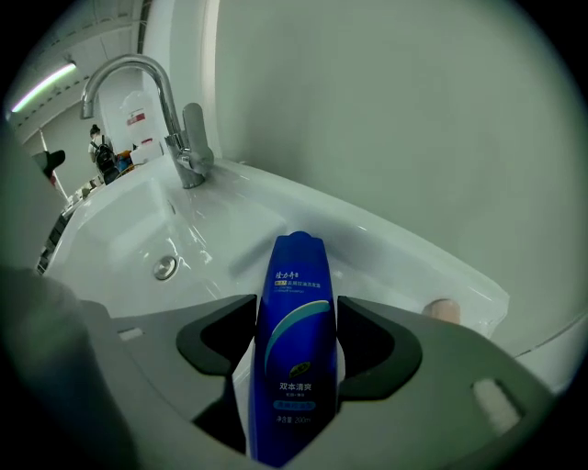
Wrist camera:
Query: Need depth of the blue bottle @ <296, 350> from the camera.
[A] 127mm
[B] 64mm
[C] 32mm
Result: B
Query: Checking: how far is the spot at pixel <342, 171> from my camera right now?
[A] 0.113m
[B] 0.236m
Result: B
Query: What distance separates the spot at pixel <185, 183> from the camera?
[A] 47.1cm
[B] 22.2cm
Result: B
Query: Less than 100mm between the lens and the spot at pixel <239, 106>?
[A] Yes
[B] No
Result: B
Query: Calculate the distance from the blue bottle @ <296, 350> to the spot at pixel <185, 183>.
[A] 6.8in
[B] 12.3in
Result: B
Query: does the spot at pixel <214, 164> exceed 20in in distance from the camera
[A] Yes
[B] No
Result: B
